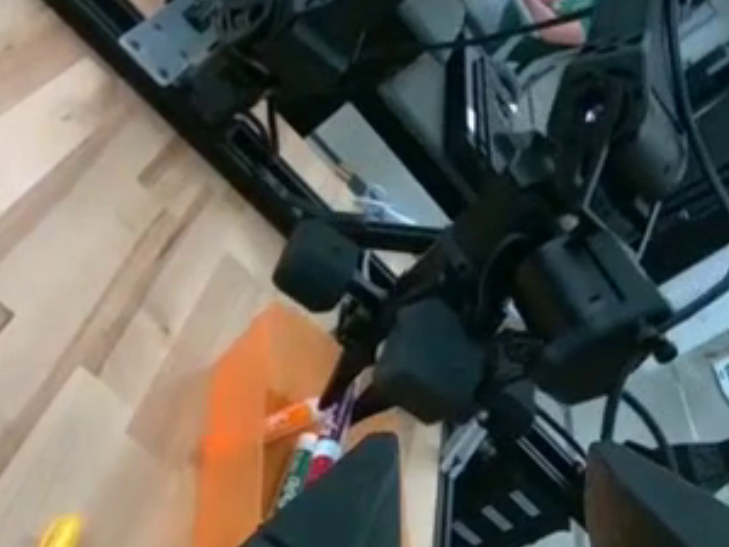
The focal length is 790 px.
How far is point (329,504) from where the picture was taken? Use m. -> 0.08 metres
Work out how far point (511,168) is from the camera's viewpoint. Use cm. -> 43 centimetres
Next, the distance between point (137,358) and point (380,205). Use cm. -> 41 centimetres
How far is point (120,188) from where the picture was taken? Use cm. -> 58 centimetres
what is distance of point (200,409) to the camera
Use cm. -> 52 centimetres
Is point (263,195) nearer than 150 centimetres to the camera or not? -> Yep
